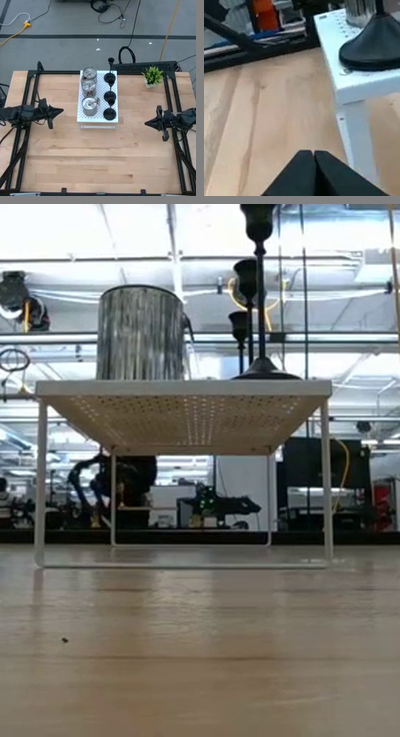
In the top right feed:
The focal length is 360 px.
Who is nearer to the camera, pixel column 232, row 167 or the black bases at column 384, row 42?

the black bases at column 384, row 42

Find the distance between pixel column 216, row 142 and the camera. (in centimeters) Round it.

55cm

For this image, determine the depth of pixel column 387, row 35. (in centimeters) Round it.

31cm

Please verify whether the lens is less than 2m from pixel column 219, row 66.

yes

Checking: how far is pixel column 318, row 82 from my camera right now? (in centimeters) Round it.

68cm

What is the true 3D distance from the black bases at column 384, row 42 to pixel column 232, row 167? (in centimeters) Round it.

28cm

